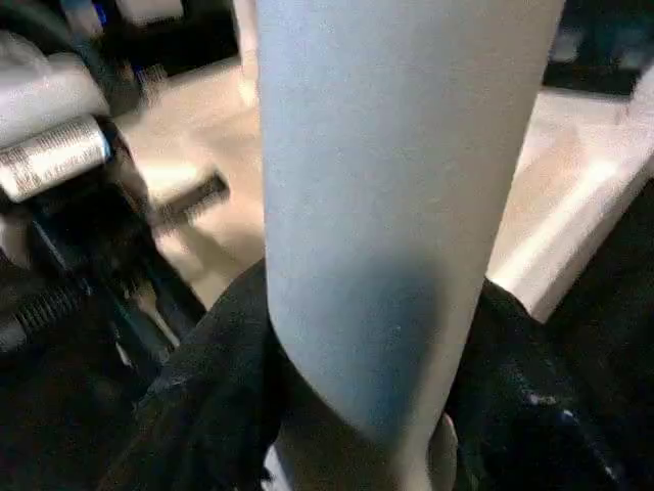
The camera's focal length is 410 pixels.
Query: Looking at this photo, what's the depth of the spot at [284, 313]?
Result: 0.072m
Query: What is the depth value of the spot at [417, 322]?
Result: 0.064m
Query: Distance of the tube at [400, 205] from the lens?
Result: 0.054m
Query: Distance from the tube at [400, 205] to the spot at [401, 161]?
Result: 0.006m
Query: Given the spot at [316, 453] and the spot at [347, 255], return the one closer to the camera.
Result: the spot at [347, 255]
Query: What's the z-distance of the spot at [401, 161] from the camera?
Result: 0.051m
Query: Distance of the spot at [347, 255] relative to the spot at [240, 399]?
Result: 0.030m
